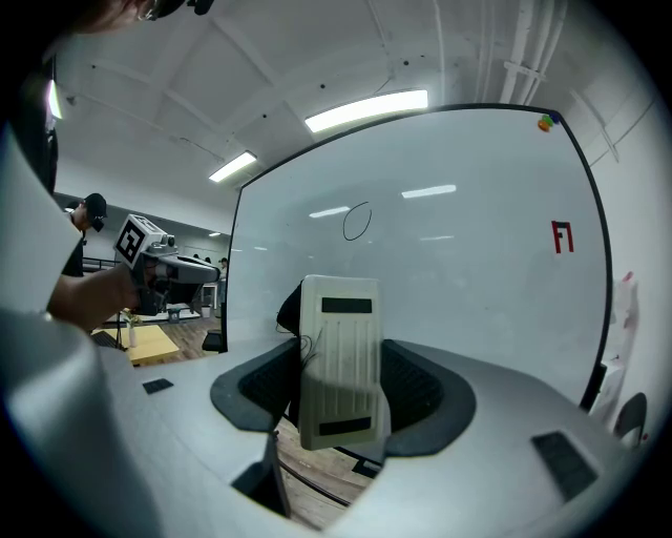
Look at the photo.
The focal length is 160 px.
Q: Locate a white eraser and estimate the distance from the camera (centimetres). Don't guess: give not visible if it isn't shown.
A: column 339, row 357, 8.7 cm
Q: Please tell me the depth of point column 456, row 211 as seen from the camera.
A: 23.9 cm
Q: What's the depth of point column 410, row 133 in this frame?
A: 29.3 cm
